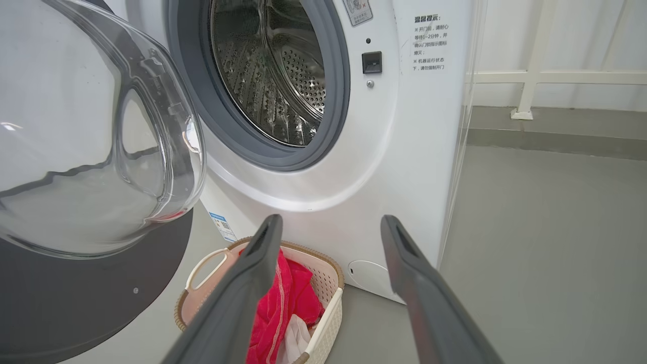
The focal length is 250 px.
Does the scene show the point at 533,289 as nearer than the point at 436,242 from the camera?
No

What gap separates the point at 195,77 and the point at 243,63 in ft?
0.63

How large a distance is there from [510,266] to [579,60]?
2.721 feet

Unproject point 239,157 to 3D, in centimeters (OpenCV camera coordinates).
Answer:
(-17.1, -4.7, 50.9)

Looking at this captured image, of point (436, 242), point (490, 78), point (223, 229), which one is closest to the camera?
point (436, 242)

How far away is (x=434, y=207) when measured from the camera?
33.0 centimetres

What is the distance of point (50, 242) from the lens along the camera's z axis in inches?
9.02

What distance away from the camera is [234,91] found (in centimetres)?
54.3

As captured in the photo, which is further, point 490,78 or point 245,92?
point 490,78

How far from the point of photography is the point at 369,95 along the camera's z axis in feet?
1.00

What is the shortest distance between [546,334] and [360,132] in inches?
19.52

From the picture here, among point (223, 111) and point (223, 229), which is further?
point (223, 229)

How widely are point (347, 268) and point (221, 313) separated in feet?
1.58

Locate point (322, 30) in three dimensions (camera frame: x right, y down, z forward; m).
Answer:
(-0.001, -0.175, 0.285)

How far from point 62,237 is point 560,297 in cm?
78.8

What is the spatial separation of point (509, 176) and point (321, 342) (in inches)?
30.69

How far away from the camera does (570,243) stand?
0.56 meters

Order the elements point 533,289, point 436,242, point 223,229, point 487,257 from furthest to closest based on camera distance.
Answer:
point 223,229 → point 487,257 → point 533,289 → point 436,242

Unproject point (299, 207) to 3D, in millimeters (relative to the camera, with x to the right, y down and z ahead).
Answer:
(-46, 52, 481)

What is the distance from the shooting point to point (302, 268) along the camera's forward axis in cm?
51.4

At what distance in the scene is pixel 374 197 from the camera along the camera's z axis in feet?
1.21

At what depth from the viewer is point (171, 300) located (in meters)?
0.63

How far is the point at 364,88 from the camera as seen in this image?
303mm
